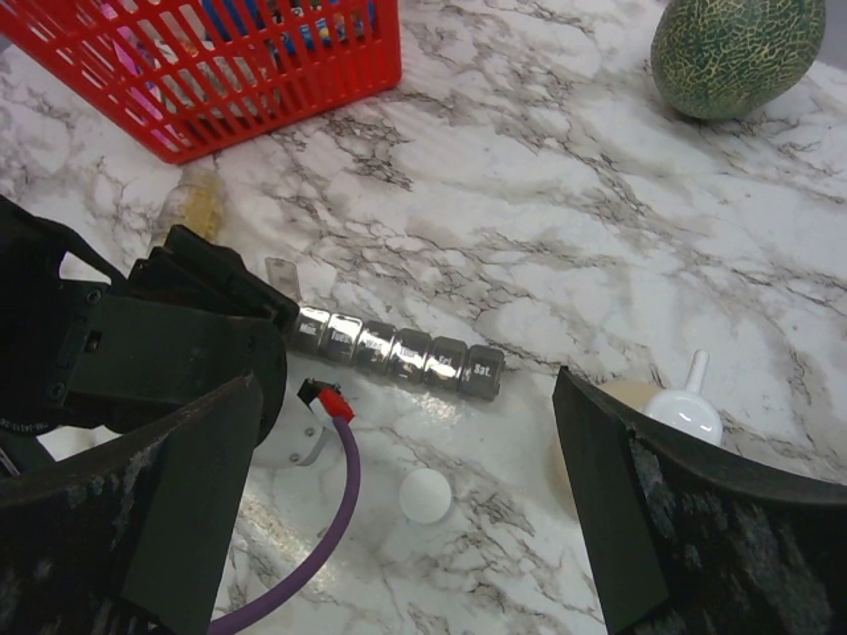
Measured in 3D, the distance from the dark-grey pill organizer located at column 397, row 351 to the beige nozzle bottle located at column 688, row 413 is 237 mm.
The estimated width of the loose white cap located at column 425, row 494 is 39 mm.
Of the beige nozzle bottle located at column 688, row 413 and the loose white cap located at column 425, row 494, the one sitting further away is the loose white cap.
